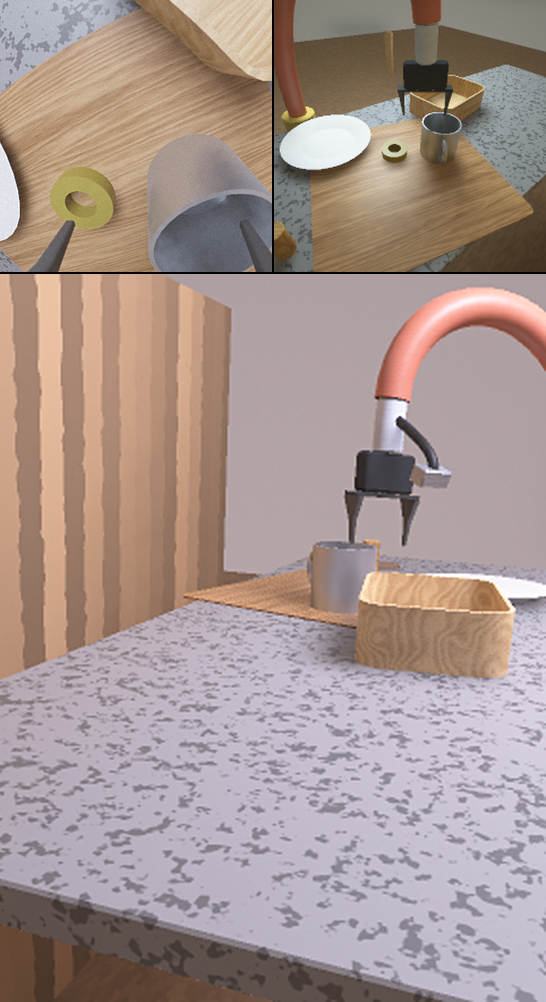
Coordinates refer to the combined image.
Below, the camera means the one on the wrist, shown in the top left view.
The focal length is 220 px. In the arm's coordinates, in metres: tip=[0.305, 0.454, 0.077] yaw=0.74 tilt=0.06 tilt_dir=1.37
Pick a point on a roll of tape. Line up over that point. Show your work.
Roll of tape: pixel (90, 186)
Where the gripper would land: (152, 156)
Offset right in the image ≈ -0.056 m
Offset up in the image ≈ -0.020 m
Image right, in the arm's axes = (cos(yaw), sin(yaw)) = (cos(0.74), sin(0.74)) = (0.738, 0.674)
Image up, in the arm's axes = (-sin(yaw), cos(yaw)) = (-0.674, 0.738)
Move = offset right × image right + offset up × image up = -0.056 × (0.738, 0.674) + (-0.020) × (-0.674, 0.738) = (-0.028, -0.053) m
New position = tip + move = (0.305, 0.454) + (-0.028, -0.053) = (0.277, 0.401) m
Length of the move = √((-0.028)² + (-0.053)²) = 0.060 m
Lined up before moving (within 0.02 m)? 0.060 ≥ 0.02, so no
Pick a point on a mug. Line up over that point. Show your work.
Mug: pixel (209, 221)
Where the gripper would land: (152, 156)
Offset right in the image ≈ 0.056 m
Offset up in the image ≈ -0.065 m
Image right, in the arm's axes = (cos(yaw), sin(yaw)) = (cos(0.74), sin(0.74)) = (0.738, 0.674)
Image up, in the arm's axes = (-sin(yaw), cos(yaw)) = (-0.674, 0.738)
Move = offset right × image right + offset up × image up = 0.056 × (0.738, 0.674) + (-0.065) × (-0.674, 0.738) = (0.085, -0.010) m
New position = tip + move = (0.305, 0.454) + (0.085, -0.010) = (0.390, 0.444) m
Length of the move = √(0.085² + (-0.010)²) = 0.086 m
Lined up before moving (within 0.02 m)? 0.086 ≥ 0.02, so no
